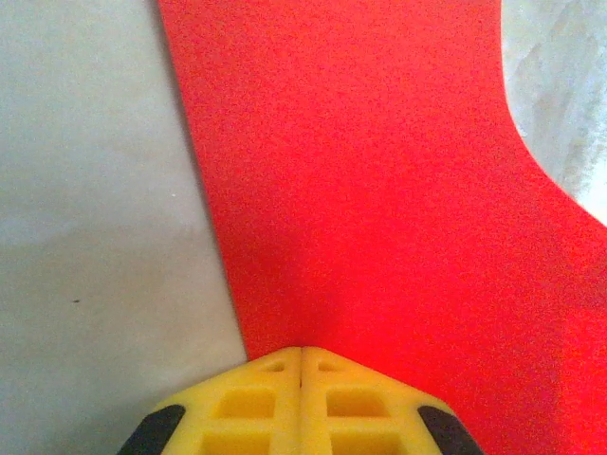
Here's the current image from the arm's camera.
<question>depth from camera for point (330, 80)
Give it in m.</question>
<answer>Around 0.075 metres.</answer>
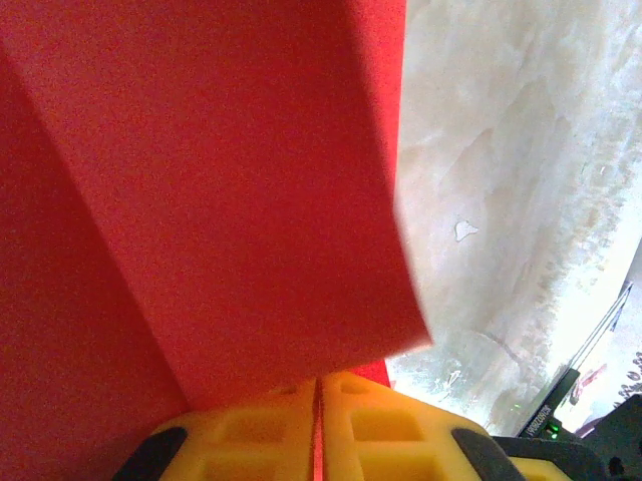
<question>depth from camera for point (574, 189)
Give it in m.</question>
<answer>Around 0.194 metres.</answer>
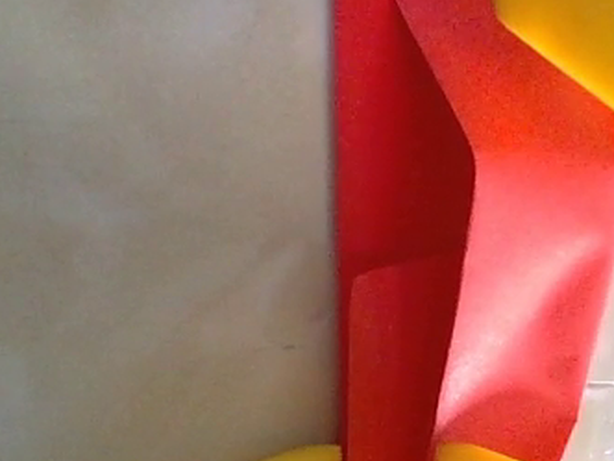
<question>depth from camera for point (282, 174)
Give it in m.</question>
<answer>Around 0.085 metres.</answer>
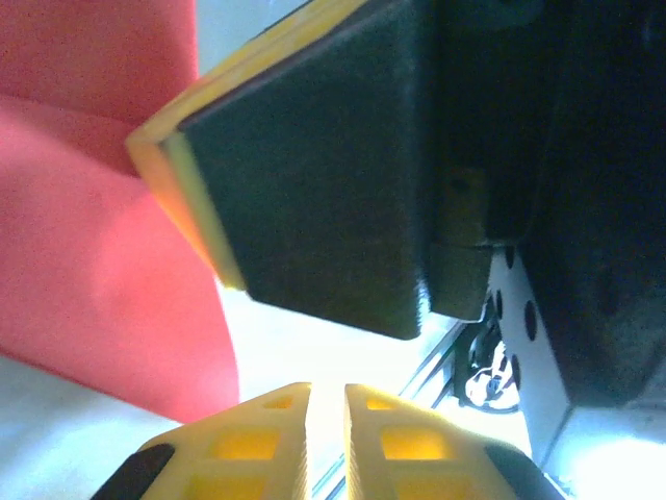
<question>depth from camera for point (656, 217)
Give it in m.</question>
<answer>Around 0.042 metres.</answer>
